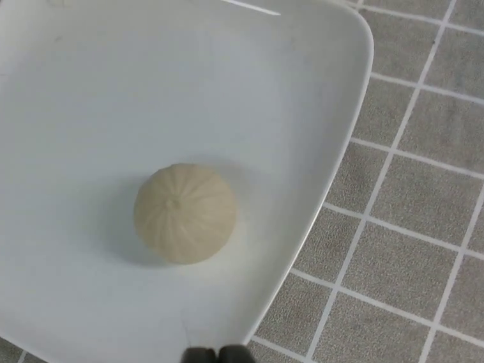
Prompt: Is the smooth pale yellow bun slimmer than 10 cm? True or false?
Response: True

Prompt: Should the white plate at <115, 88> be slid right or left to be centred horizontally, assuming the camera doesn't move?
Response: Right

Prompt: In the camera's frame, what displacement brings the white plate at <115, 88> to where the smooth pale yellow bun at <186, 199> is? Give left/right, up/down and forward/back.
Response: 4.4 cm right, 7.3 cm down and 7.3 cm back

